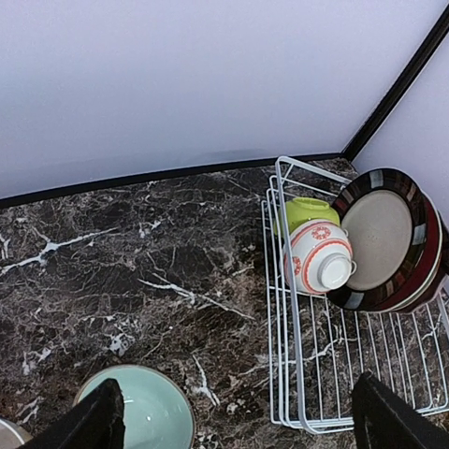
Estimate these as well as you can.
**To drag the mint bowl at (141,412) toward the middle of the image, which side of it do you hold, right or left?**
Right

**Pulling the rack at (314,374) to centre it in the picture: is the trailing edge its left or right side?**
Right

